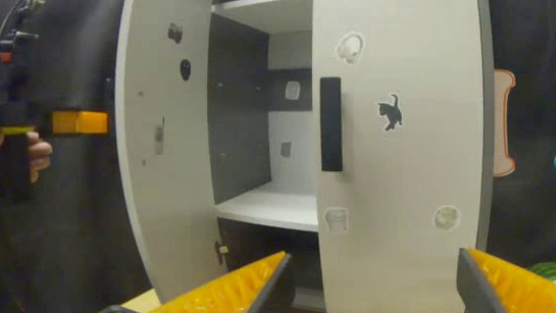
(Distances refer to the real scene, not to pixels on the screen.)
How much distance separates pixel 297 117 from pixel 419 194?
1.725ft

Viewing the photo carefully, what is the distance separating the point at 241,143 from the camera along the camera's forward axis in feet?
2.81

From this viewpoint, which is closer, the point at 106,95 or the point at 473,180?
the point at 473,180

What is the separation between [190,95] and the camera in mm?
666

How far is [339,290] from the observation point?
57.7cm

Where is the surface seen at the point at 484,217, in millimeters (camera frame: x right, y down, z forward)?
(320, 122, 444)

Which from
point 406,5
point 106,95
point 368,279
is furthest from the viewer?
point 106,95

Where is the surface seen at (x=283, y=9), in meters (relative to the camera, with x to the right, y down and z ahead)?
(-0.005, -0.372, 0.681)

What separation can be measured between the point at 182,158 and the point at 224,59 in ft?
0.95

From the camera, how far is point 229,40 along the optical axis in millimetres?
757

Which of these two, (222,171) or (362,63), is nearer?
(362,63)

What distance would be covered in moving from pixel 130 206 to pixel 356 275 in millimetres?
425

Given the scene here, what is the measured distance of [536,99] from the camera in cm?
66.8

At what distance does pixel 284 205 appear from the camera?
0.78 meters

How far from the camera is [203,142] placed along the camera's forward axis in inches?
28.22

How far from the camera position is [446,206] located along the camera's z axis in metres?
0.46

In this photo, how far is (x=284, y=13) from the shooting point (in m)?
0.71

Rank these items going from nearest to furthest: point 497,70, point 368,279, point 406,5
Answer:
point 406,5 → point 368,279 → point 497,70

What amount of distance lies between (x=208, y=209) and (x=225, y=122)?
0.24 meters

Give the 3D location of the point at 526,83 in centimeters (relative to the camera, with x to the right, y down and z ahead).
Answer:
(65.2, -21.5, 67.0)

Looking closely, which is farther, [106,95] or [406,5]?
[106,95]

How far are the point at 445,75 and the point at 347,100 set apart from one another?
0.516 feet

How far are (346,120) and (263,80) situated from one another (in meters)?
0.48
